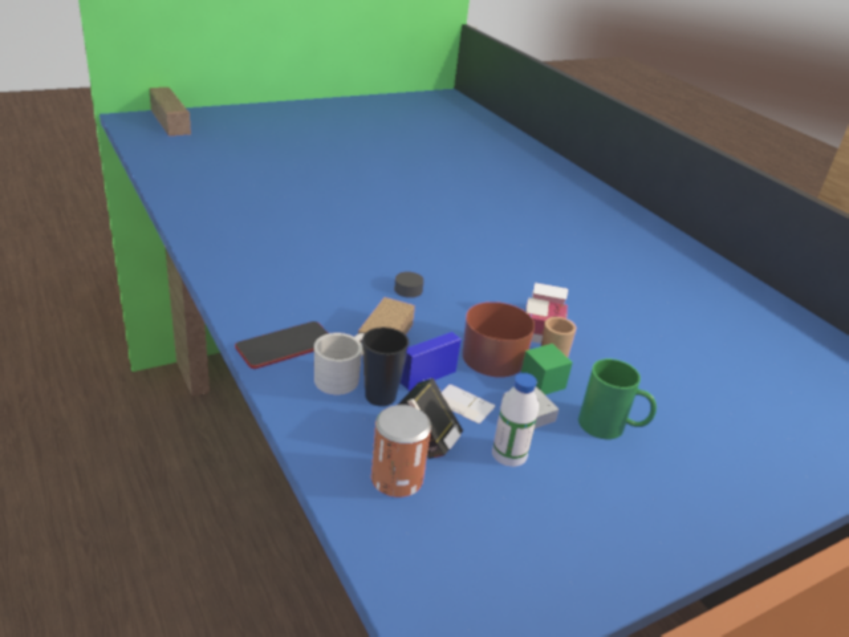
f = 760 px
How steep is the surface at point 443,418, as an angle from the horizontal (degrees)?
50°.
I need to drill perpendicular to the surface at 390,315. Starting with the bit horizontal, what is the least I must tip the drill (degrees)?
90°.
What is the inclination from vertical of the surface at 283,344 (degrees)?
90°.
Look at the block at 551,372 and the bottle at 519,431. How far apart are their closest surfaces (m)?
0.13 m.
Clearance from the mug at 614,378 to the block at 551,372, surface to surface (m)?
0.06 m.
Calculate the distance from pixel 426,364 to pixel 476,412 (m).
0.11 m.
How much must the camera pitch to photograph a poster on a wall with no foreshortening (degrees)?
34°.
